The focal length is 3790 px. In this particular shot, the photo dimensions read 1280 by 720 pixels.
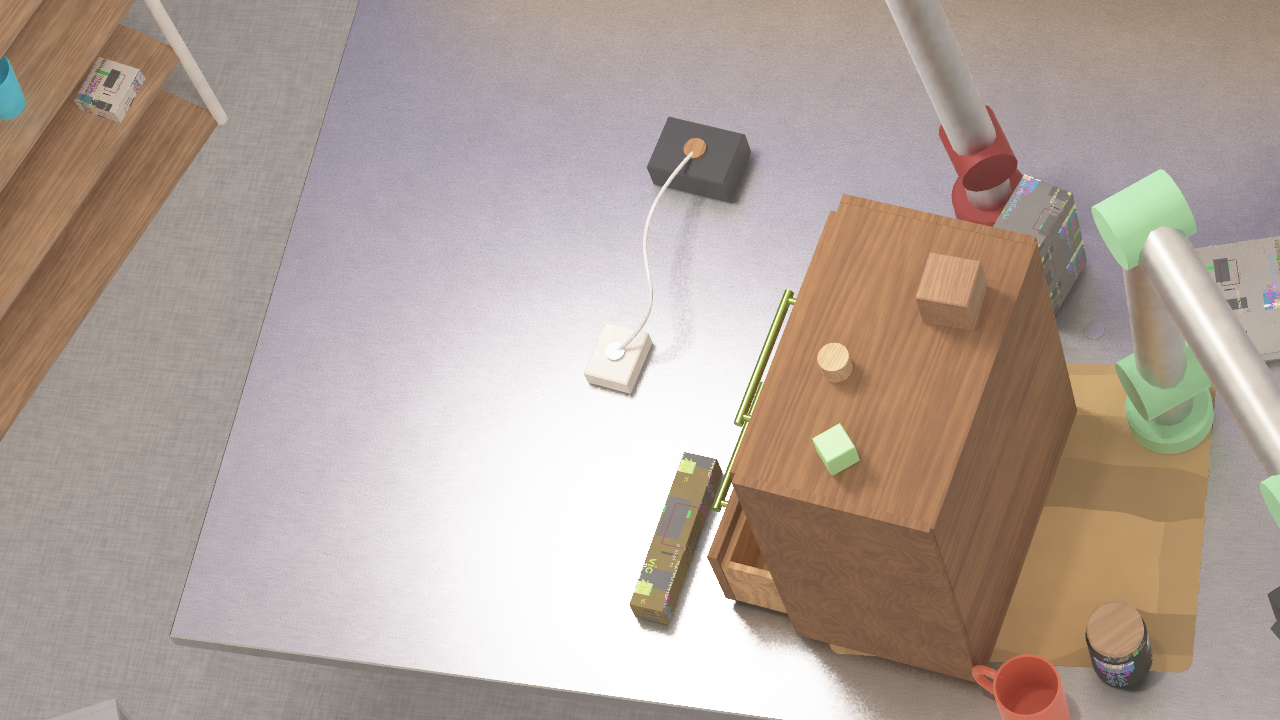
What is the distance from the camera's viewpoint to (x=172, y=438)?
18.721 ft

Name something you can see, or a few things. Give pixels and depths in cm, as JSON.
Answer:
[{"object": "box", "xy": [676, 538], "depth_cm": 438.0}, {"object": "jar", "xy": [1118, 644], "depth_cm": 414.2}]

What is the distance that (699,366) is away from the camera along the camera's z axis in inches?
177.93

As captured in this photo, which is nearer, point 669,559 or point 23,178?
point 669,559

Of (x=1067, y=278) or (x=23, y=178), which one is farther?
(x=23, y=178)

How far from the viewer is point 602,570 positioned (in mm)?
4421

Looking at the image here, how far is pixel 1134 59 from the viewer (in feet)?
15.062

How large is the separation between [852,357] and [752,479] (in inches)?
6.78

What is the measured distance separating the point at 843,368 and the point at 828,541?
189 mm

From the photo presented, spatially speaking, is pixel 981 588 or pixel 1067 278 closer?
pixel 981 588

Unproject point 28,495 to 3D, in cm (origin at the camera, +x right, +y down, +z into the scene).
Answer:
(-92.1, 20.4, 571.2)

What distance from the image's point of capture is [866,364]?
4.013m

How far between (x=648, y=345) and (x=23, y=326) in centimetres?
161.8

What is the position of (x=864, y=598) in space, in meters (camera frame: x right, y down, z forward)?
(0.245, 0.261, 4.146)

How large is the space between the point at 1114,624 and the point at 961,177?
57.5 centimetres

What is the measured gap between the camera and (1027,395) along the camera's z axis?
4.151m

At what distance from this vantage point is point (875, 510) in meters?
3.931

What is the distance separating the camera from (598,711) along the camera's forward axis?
210.79 inches
